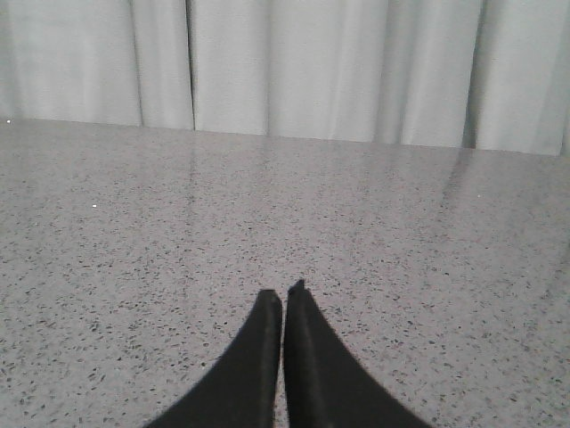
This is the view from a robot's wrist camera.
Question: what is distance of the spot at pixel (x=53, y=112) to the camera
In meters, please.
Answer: approx. 0.616 m

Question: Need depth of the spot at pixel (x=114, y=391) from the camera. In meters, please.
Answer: approx. 0.202 m

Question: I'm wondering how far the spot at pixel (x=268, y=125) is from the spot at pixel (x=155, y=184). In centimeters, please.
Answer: approx. 25.7 cm

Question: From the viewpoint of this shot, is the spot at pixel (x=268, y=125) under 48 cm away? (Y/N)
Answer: N

